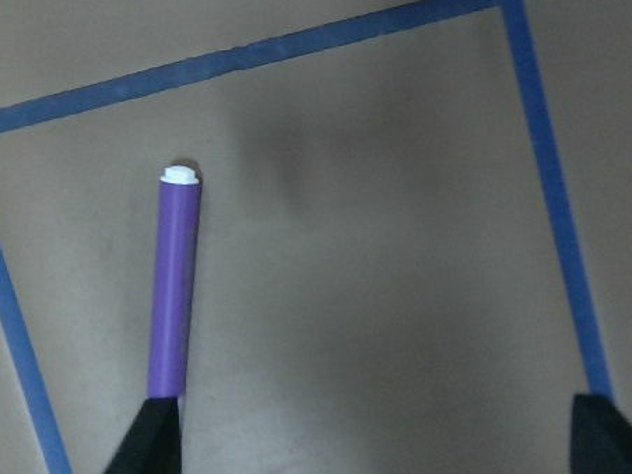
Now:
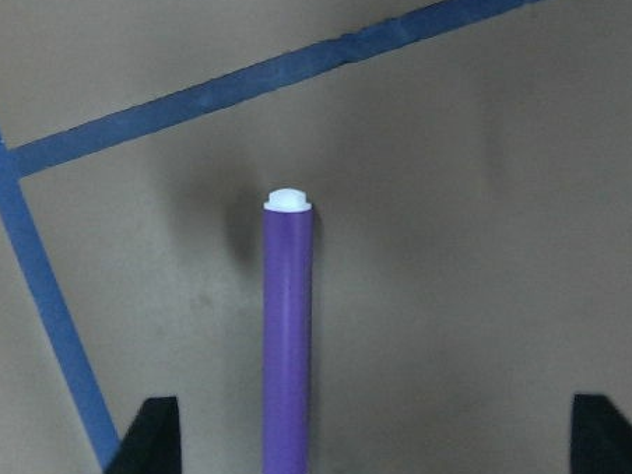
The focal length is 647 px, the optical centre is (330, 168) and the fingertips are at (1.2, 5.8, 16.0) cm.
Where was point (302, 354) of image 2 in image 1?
[183, 299]
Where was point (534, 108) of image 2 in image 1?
[384, 116]
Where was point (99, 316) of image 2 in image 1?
[26, 257]
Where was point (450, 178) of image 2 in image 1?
[315, 166]
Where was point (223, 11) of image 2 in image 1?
[140, 22]
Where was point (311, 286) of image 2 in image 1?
[196, 245]
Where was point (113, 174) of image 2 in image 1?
[44, 143]
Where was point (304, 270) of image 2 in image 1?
[189, 231]
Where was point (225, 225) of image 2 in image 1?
[132, 191]
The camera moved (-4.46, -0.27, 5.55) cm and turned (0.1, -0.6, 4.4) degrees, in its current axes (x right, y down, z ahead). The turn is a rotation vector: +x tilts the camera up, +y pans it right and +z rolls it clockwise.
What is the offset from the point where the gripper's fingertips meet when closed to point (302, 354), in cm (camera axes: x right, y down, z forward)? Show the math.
Same point in image 1: (183, 299)
Lens distortion: small
Without the rotation = (183, 299) rotated by (-0.1, 0.6, -4.4) degrees = (201, 310)
Shift in x = 201 - 302 = -101 px
Pixels from centre = 201 - 330 = -129 px
Depth = (focal length * move right - pixels from centre * move ahead) / shift = (647 * (-4.46) - (-129) * 5.55) / (-101) = (-2885.62 - (-715.95)) / (-101) = -2169.67 / (-101) = 21.5 cm
Right of the camera = (x - centre x) * depth / focal length = (302 - 330) * 21.5 / 647 = -0.9 cm
Down from the camera = (y - centre y) * depth / focal length = (354 - 168) * 21.5 / 647 = 6.2 cm
Offset = (right, down, depth) - fingertips = (-0.9, 6.2, 21.5) - (1.2, 5.8, 16.0) = (-2.1, 0.4, 5.5) cm
Between the fingers? no
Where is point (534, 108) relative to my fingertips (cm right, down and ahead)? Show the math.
Same point in image 1: (384, 116)
Lens distortion: small
Without the rotation = (384, 116) rotated by (-0.1, 0.6, -4.4) degrees = (387, 113)
Shift in x = 387 - 534 = -147 px
Pixels from centre = 387 - 330 = 57 px
Depth = (focal length * move right - pixels from centre * move ahead) / shift = (647 * (-4.46) - 57 * 5.55) / (-147) = (-2885.62 - 316.35) / (-147) = -3201.97 / (-147) = 21.8 cm
Right of the camera = (x - centre x) * depth / focal length = (534 - 330) * 21.8 / 647 = 6.9 cm
Down from the camera = (y - centre y) * depth / focal length = (108 - 168) * 21.8 / 647 = -2.0 cm
Offset = (right, down, depth) - fingertips = (6.9, -2.0, 21.8) - (1.2, 5.8, 16.0) = (5.7, -7.8, 5.8) cm
Between the fingers? no
